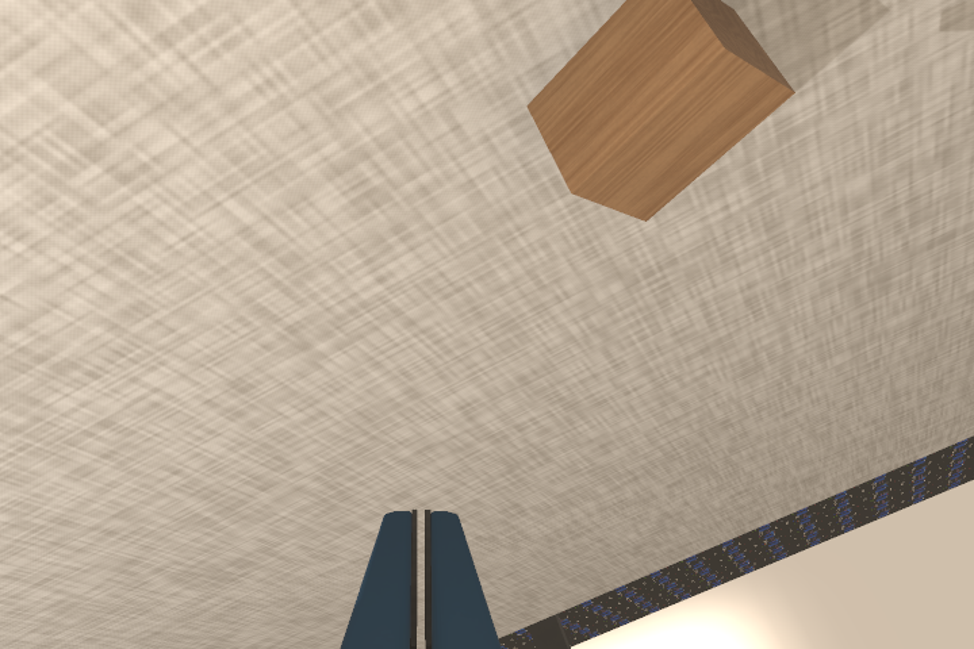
Would you say the block seen at (655, 102) is less than 23 cm from the gripper's fingertips? -> Yes.
How far apart are the jaw tips and the surface at (687, 291)? -> 22.5 cm.
What lateral offset separates the surface at (264, 143) from the gripper's fingertips? -> Left 3.6 cm.
lateral delta fingertips to the surface at (360, 344) -> Left 1.8 cm.
if the hand moves 23 cm straight ahead, does it still fall short of the surface at (264, 143) -> No.
From the fingertips, how far forward (along the gripper axis) is the surface at (360, 344)? -> 14.6 cm.
